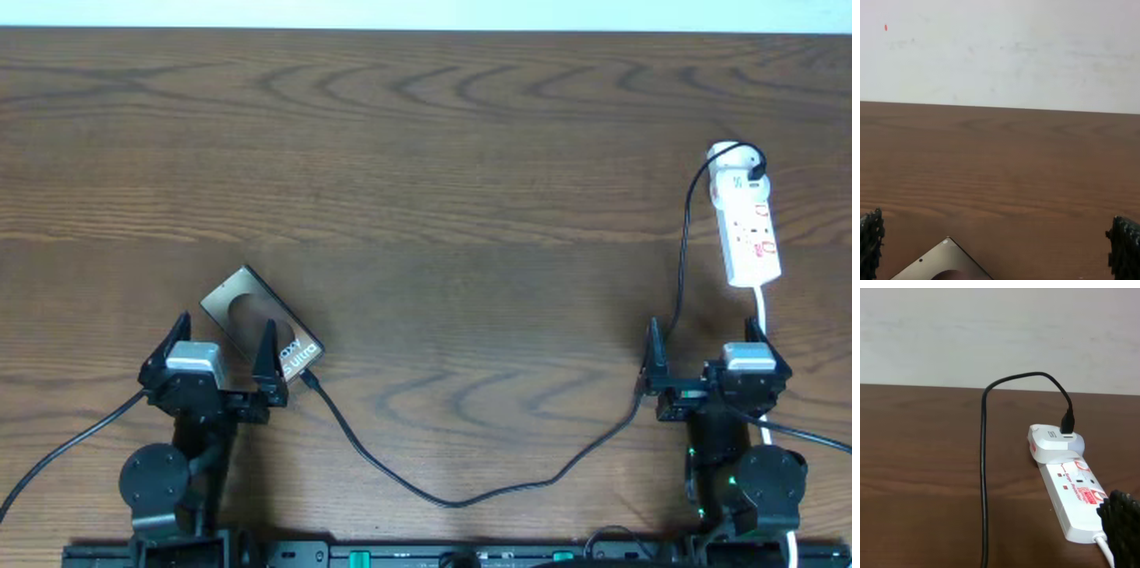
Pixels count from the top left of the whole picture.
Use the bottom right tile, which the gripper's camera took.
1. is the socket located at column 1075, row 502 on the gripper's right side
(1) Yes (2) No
(1) Yes
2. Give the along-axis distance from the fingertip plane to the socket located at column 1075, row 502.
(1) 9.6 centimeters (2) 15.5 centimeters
(2) 15.5 centimeters
